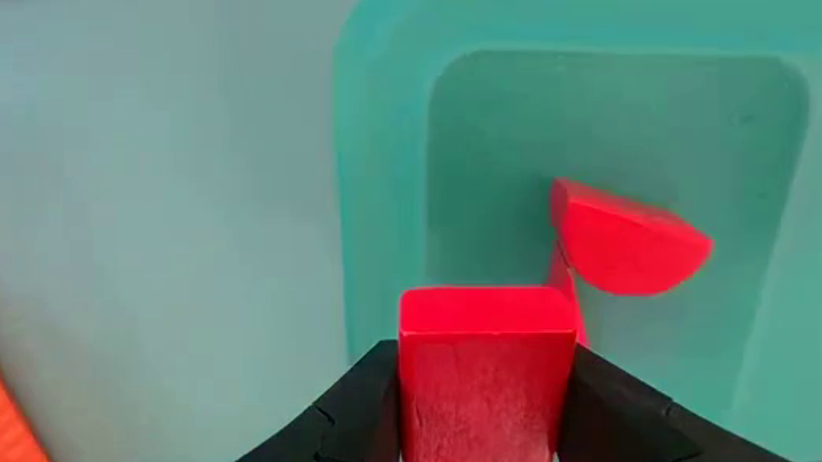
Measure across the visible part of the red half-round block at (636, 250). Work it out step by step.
Actual size ≈ 3.9 cm
Opposite edges: (555, 226), (698, 270)
Size in the image = sqrt((698 - 555)^2 + (270 - 226)^2) = 150 px
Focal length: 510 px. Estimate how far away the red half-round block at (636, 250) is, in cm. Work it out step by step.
Depth = focal length * actual size / size in the image = 510 * 3.9 / 150 = 13.3 cm
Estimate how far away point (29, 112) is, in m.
0.167
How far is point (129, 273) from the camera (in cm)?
18.4
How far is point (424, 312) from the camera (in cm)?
8.9
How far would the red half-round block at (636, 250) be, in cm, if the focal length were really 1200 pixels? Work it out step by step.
Depth = focal length * actual size / size in the image = 1200 * 3.9 / 150 = 31.2 cm
